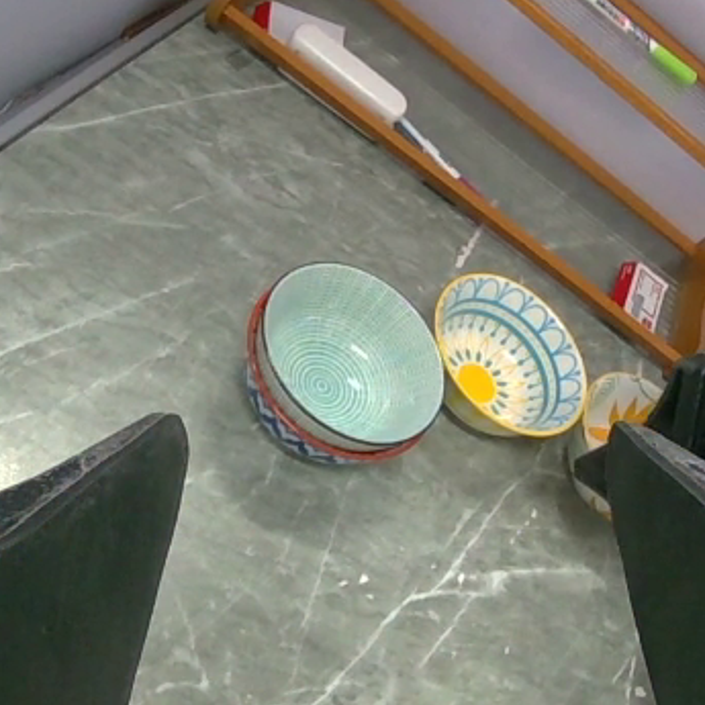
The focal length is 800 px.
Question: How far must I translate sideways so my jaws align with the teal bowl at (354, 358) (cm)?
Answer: Left 3.0 cm.

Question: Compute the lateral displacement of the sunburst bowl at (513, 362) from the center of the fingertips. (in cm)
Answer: Right 7.7 cm.

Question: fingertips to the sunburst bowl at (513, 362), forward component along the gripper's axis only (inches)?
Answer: 10.9 in.

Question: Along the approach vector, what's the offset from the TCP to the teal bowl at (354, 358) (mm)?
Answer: 208 mm.

